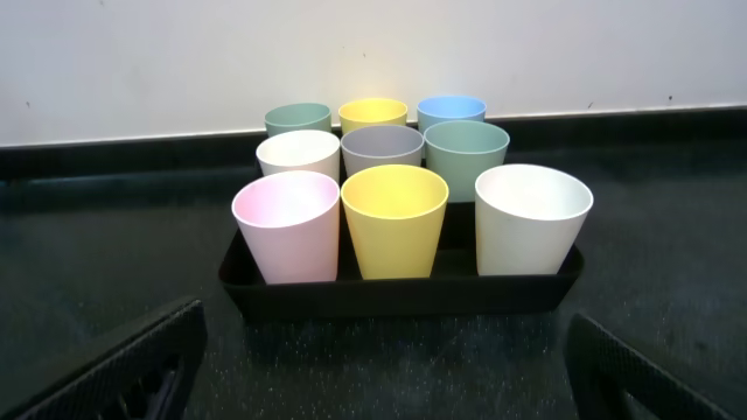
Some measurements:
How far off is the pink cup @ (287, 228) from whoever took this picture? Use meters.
0.247 meters.

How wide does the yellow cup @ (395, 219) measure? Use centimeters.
roughly 6.6 centimeters

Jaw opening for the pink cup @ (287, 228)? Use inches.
That'd be about 2.7 inches.

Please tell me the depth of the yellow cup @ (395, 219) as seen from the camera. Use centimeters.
Roughly 24.6 centimeters.

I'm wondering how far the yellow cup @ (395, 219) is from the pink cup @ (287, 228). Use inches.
~2.8 inches

